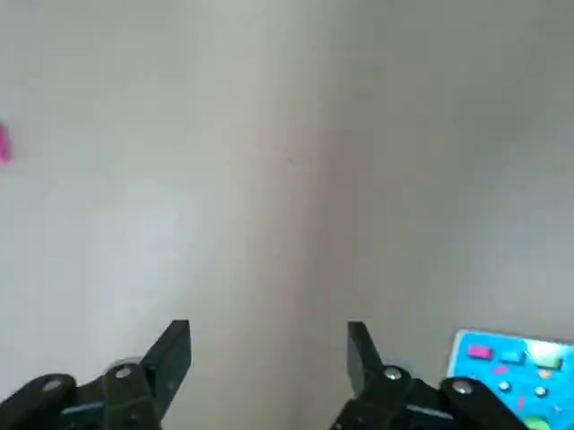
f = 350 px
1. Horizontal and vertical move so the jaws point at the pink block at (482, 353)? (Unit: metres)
Correction is 0.200m right and 0.107m down.
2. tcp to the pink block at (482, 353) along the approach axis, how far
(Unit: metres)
0.182m more.
